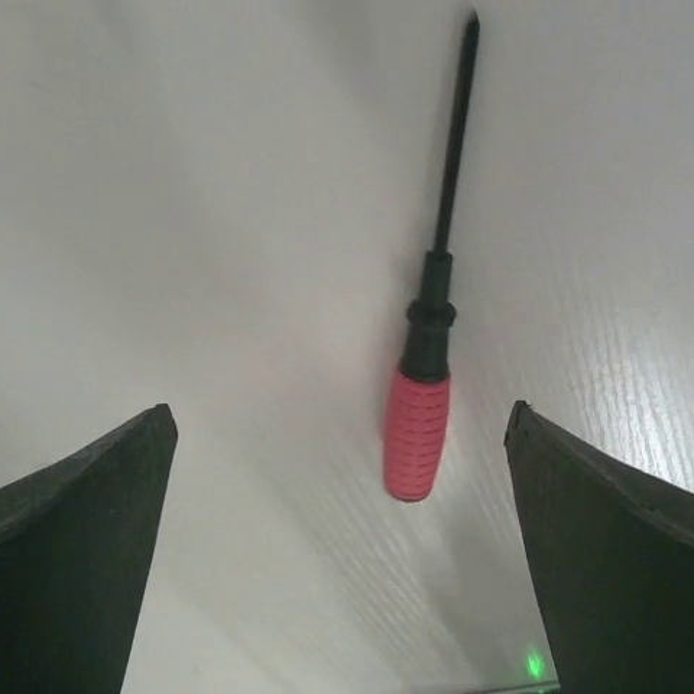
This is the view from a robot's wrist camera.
Suppose the picture is drawn on a screen starting at its bottom row. Which shows up first, the thin black shaft or the red handle? The red handle.
Would the test x > width / 2 evaluate to true for the thin black shaft? Yes.
